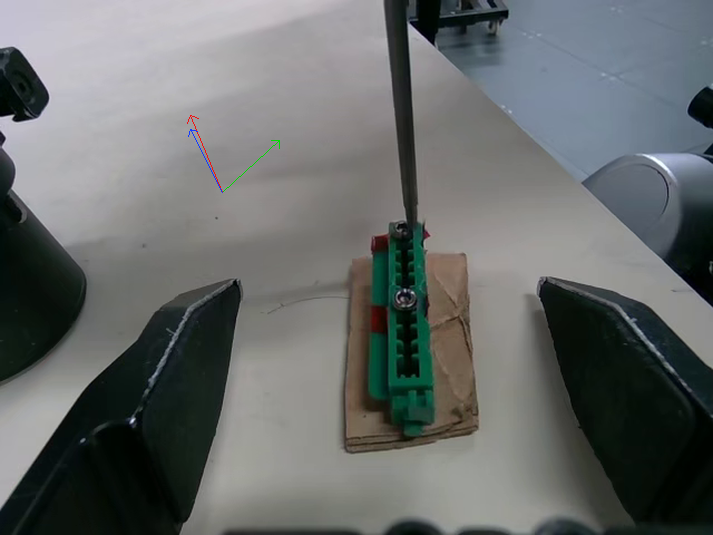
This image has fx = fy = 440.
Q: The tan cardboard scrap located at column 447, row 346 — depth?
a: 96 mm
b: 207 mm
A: a
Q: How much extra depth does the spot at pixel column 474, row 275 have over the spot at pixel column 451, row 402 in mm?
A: 25 mm
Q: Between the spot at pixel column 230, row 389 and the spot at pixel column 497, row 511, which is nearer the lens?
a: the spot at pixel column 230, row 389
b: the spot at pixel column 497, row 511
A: b
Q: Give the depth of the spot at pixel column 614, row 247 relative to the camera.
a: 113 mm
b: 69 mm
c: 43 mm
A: a
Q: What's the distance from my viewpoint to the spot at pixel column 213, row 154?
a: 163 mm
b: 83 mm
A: a
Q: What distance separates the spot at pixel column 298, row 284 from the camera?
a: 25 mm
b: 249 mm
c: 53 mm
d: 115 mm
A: d
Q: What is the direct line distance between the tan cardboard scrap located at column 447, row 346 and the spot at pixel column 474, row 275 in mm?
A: 24 mm
